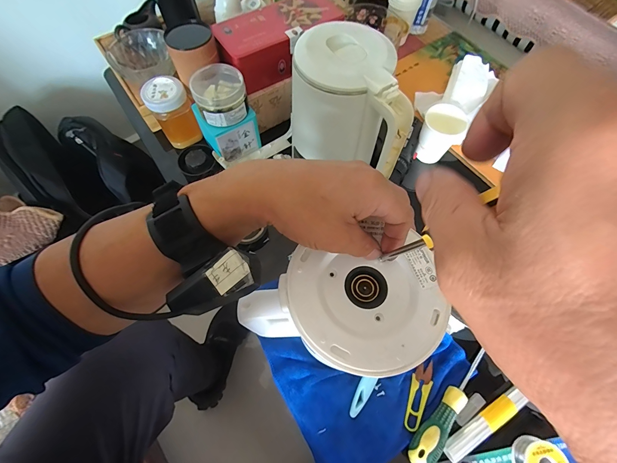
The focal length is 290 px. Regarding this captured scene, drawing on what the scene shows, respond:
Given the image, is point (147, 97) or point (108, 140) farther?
point (108, 140)

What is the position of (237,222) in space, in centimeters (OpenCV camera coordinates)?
(-5.1, -0.6, 21.1)

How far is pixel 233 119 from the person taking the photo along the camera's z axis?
0.474 meters

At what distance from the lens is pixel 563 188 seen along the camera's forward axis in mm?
72

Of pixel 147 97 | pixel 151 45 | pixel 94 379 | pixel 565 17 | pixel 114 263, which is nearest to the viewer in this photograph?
pixel 114 263

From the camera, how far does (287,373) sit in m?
0.407

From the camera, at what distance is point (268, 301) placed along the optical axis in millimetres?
289

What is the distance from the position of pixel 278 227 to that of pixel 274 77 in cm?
41.3

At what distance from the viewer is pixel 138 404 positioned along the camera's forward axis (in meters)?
0.339

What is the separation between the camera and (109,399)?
32.4 cm

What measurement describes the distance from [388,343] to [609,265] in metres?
0.188

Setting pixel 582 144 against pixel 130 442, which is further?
pixel 130 442

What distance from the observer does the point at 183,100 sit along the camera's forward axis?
1.624ft

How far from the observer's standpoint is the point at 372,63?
0.346 metres

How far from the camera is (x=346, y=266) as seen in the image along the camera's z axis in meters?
0.266

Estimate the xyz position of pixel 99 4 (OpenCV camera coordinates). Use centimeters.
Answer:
(-57.2, -62.3, 79.9)

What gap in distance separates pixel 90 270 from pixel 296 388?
0.305 metres

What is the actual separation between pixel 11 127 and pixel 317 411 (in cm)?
84.4

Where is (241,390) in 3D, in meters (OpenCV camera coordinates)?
(-0.188, 0.453, 0.825)

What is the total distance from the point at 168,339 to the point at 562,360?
400 millimetres

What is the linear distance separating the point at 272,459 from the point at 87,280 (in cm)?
79.2

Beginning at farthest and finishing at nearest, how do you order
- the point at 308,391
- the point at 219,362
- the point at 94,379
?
the point at 219,362
the point at 308,391
the point at 94,379
